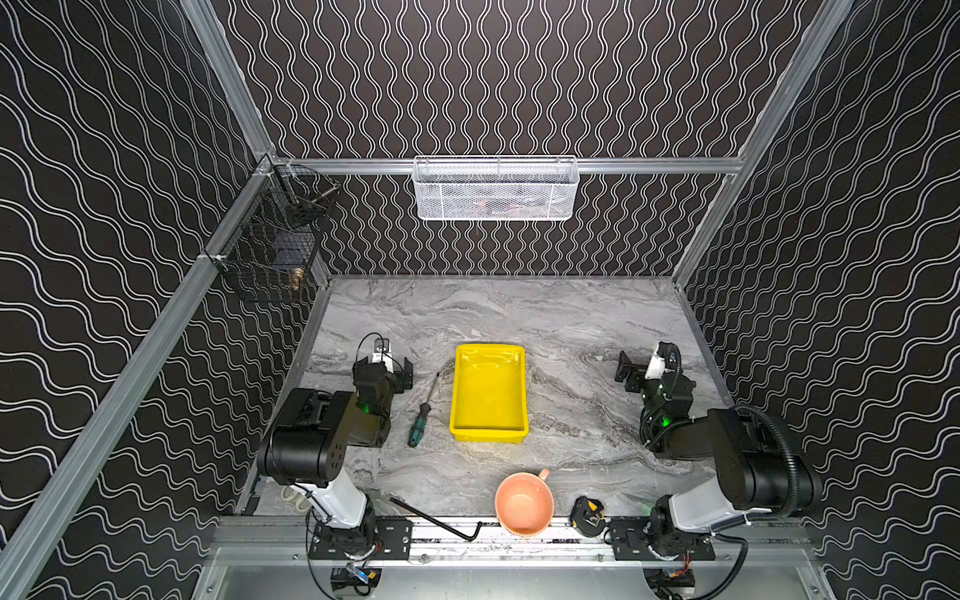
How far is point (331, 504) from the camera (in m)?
0.563
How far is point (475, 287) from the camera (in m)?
1.210
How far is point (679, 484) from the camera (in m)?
0.837
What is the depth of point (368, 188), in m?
1.031
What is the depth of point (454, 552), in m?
0.749
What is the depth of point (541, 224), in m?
1.126
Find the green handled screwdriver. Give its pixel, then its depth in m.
(418, 428), 0.884 m
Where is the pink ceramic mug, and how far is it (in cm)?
(525, 500), 80.0 cm
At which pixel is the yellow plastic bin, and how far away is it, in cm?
(490, 382), 99.0 cm
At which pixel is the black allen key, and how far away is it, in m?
(470, 538), 0.762 m
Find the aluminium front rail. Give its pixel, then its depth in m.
(769, 543), 0.768 m
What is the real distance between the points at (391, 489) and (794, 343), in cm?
92.6
